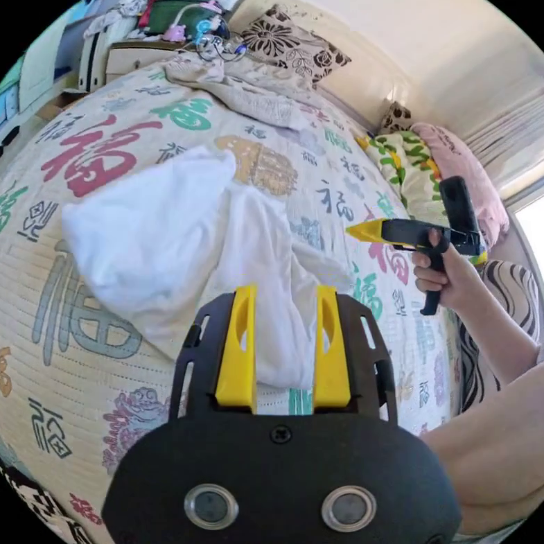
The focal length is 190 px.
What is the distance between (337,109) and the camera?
1048mm

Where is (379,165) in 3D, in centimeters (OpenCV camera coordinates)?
(54.2, -55.6, 82.1)

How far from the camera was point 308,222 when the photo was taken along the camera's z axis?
0.376m

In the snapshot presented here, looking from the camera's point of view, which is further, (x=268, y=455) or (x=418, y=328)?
(x=418, y=328)

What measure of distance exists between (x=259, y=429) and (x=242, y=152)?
1.532 feet

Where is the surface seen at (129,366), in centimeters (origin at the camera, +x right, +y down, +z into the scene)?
(-15.6, 9.9, 16.3)

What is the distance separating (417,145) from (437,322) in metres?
1.113

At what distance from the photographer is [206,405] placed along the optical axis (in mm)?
55

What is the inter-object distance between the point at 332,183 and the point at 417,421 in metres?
0.694

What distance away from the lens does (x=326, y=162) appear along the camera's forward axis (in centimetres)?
55.0

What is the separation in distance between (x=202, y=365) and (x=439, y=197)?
119.3 centimetres

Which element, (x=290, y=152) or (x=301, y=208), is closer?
(x=301, y=208)

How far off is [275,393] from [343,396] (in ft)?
0.666

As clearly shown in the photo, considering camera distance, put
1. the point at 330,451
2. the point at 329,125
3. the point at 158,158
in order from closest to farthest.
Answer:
the point at 330,451 < the point at 158,158 < the point at 329,125

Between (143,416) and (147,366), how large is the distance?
2.22 inches

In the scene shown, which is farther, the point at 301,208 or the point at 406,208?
the point at 406,208

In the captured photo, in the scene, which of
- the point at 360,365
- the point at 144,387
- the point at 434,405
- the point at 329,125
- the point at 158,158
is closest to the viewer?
the point at 360,365

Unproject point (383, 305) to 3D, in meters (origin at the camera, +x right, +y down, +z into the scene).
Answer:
(0.249, 0.075, 0.385)

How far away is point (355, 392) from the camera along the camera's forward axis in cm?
5.7

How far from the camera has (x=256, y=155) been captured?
40.4cm

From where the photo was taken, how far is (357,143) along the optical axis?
83.9cm

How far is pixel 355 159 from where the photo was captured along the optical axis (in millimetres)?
700

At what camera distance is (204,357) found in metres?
0.073
